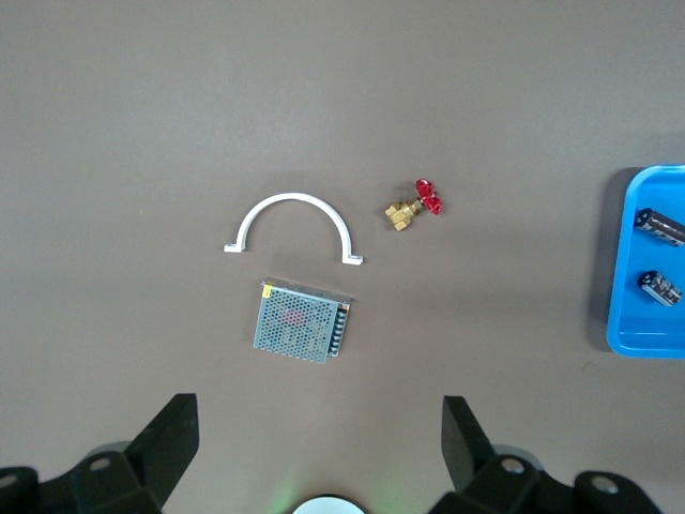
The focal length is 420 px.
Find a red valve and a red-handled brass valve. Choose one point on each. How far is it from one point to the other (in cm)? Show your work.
Red valve: at (431, 202), depth ~ 54.5 cm
Red-handled brass valve: at (400, 213), depth ~ 56.7 cm
Difference in the image plane ~ 4.0 cm
Depth difference = 56.7 - 54.5 = 2.2 cm
Straight-line distance = sqrt(difference in the image plane**2 + depth difference**2) = sqrt(4.0**2 + 2.2**2) = 4.6 cm
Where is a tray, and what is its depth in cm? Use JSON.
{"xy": [643, 329], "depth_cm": 59.2}
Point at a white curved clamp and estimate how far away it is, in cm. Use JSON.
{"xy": [233, 248], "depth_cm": 59.5}
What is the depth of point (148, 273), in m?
0.64
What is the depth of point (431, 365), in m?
0.63
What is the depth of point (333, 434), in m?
0.67
